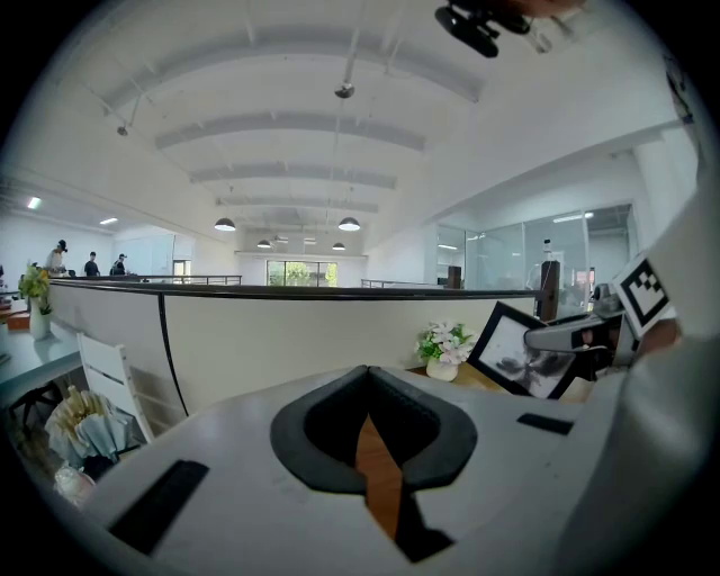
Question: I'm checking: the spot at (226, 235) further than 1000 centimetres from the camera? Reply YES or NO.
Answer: NO.

